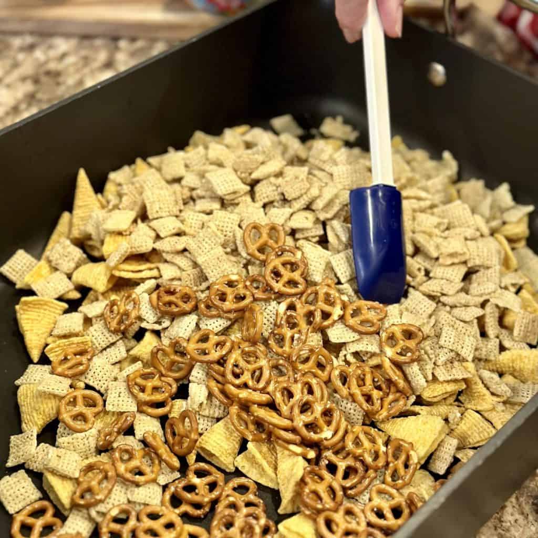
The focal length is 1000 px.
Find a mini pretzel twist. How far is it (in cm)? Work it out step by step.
Location: (400, 464)
Opposite edges: (398, 489), (403, 441)
Size in pixels = sqrt((403 - 398)**2 + (489 - 441)**2) = 48 px
Real size ~ 3.7 cm
Depth = focal length * real size / size in pixels = 1000 * 3.7 / 48 = 77.1 cm
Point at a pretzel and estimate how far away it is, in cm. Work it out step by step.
Location: (319, 492)
Opposite edges: (311, 465), (324, 510)
Size in pixels = sqrt((324 - 311)**2 + (510 - 465)**2) = 47 px
Real size ~ 3.5 cm
Depth = focal length * real size / size in pixels = 1000 * 3.5 / 47 = 74.5 cm
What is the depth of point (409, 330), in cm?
81.8
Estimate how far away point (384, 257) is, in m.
0.832
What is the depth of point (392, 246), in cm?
83.7
